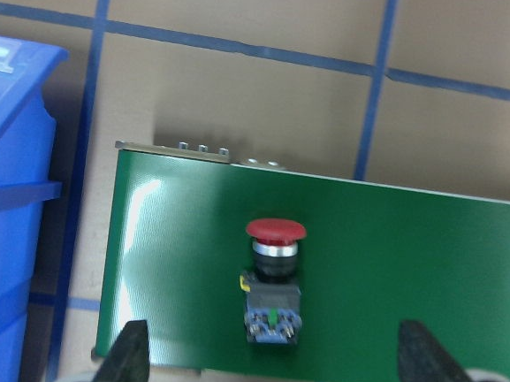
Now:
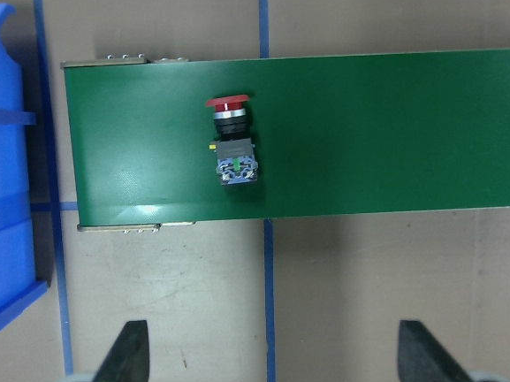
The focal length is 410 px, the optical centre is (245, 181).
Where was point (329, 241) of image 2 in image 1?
out of view
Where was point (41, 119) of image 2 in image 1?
[68, 190]
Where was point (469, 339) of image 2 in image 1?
out of view
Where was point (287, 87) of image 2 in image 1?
[404, 227]
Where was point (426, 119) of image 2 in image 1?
out of view
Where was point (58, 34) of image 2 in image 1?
[113, 90]
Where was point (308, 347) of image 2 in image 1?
out of view
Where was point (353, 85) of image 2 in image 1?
[487, 239]
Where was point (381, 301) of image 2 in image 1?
out of view
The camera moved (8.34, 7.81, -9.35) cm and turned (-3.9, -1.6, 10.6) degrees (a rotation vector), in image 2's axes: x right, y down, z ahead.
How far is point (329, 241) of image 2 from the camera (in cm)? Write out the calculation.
Match in image 1: out of view, so can't triangulate
Depth by eye ≈ 46.9 cm
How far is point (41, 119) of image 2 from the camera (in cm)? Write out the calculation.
Match in image 1: (68, 190)
Lens distortion: small
Without the rotation = (68, 190) rotated by (3.9, 1.6, -10.6) degrees = (84, 193)
Parallax in y = 193 − 119 = 74 px
Pixels from centre = 193 − 181 = 12 px
Depth = (focal length × move down − pixels from centre × move ahead) ÷ parallax = (410 × 7.81 − 12 × (-9.35)) ÷ 74 = (3202.1 − (-112.2)) ÷ 74 = 3314.3 ÷ 74 = 44.8 cm
